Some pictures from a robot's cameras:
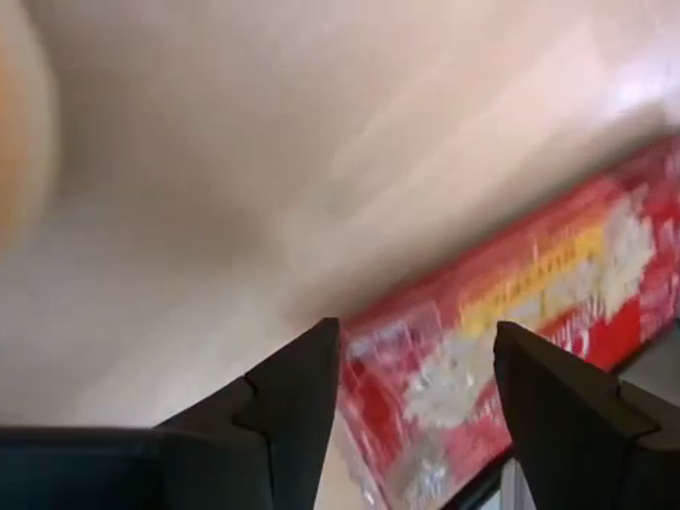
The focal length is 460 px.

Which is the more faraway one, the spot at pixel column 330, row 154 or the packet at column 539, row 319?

The packet at column 539, row 319

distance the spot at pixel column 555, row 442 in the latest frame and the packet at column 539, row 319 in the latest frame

11.3 centimeters

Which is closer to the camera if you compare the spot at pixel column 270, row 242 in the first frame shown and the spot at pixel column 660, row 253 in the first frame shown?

The spot at pixel column 270, row 242 in the first frame shown

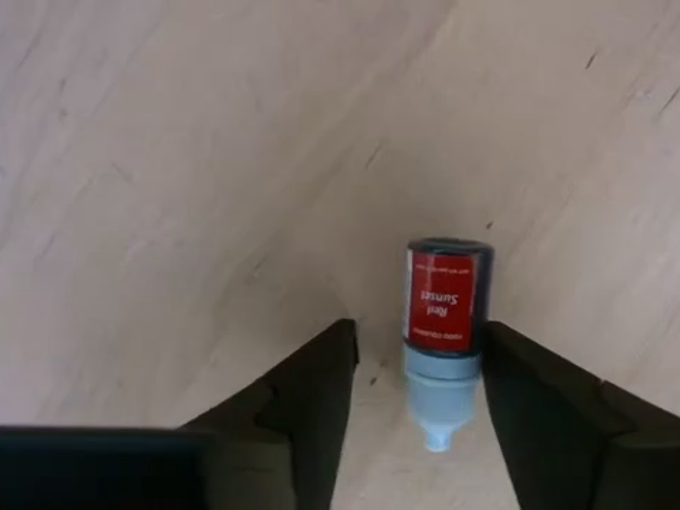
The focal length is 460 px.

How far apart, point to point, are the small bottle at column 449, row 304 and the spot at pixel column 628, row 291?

5.1 centimeters

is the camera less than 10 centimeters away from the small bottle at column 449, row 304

Yep

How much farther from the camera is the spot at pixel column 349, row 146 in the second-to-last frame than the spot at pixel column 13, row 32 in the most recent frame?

3.5 centimeters

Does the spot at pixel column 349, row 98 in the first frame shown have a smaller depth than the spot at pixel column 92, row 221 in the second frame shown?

Nope

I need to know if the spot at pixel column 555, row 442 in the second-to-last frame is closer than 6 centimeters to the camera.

Nope

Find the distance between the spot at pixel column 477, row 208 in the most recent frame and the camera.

9.5 centimeters

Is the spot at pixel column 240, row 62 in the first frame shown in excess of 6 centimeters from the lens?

Yep

